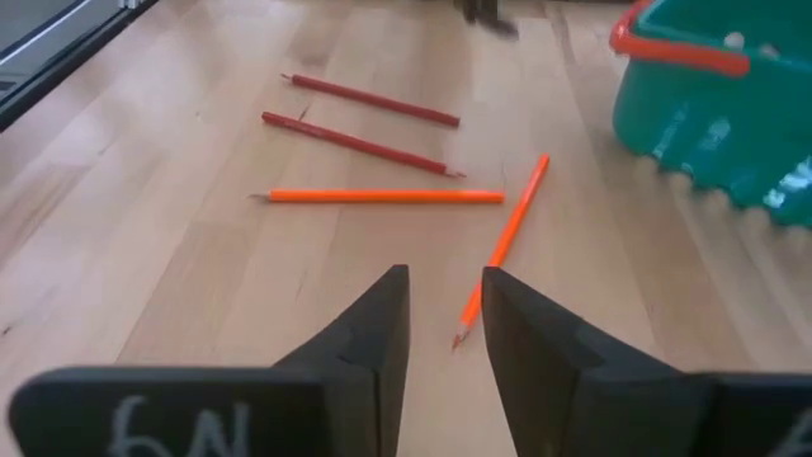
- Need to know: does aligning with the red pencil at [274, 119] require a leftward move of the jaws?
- yes
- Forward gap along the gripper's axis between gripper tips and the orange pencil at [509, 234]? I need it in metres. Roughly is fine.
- 0.15 m
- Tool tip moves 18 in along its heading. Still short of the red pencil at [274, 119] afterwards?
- no
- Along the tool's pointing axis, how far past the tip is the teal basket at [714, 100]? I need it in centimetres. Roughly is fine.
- 17 cm
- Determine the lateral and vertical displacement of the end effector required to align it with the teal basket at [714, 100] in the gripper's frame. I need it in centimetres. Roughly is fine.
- 18 cm right and 4 cm up
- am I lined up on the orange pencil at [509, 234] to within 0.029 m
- no
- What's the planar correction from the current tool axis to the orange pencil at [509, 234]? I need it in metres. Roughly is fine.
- 0.05 m right and 0.04 m down
